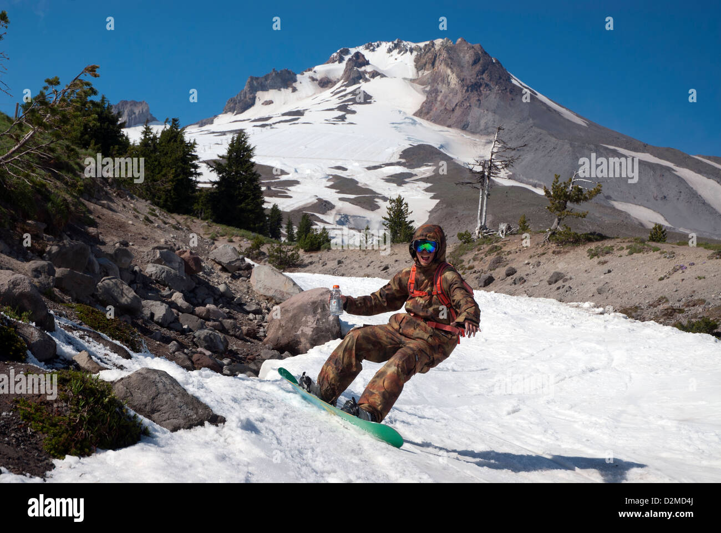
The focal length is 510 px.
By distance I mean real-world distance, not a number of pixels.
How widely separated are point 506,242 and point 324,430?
29.7 metres

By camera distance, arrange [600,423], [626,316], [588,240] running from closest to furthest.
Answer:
1. [600,423]
2. [626,316]
3. [588,240]

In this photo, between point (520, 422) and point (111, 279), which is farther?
point (111, 279)

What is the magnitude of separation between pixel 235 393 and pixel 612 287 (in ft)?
69.7

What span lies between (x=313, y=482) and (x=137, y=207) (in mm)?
25097

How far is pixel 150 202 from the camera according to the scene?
3125cm

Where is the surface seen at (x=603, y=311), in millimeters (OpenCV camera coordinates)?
(9000, 1652, 18734)

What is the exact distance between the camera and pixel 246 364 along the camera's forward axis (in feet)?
36.6

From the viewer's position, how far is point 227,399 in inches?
209

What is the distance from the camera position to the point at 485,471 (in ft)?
17.5

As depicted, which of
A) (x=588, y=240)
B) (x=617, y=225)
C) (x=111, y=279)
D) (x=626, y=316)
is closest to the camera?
(x=111, y=279)

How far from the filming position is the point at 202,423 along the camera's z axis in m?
4.59

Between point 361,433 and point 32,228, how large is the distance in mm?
10554

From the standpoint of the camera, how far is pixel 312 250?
139 feet

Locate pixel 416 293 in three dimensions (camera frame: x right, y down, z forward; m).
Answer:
(0.64, 0.31, 5.80)

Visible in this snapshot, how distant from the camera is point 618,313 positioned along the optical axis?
1784 cm

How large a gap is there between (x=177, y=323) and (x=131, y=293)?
142 cm

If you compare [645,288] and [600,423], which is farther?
[645,288]

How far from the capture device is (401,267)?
34469mm

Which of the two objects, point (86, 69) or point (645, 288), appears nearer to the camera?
point (86, 69)

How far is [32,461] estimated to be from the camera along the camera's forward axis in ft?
11.2

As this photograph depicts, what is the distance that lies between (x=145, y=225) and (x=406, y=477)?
2083 cm

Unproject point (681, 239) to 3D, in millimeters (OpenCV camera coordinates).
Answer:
(35791, -3057, 56375)
